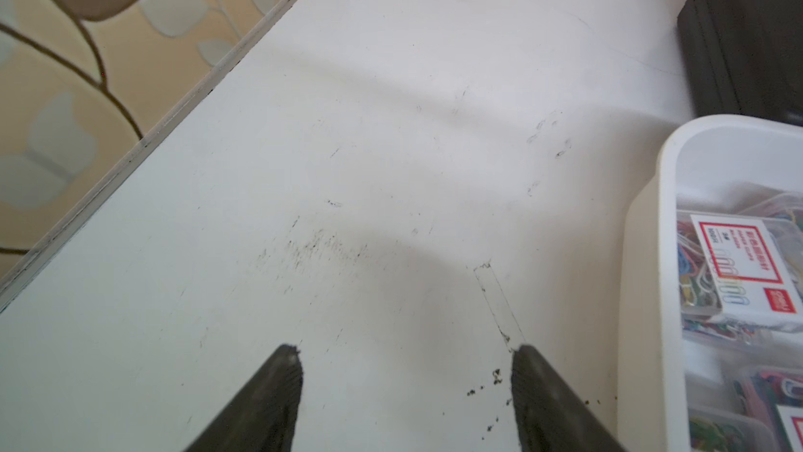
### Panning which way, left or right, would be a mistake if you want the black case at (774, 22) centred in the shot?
left

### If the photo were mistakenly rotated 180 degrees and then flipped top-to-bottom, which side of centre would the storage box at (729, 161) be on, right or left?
left

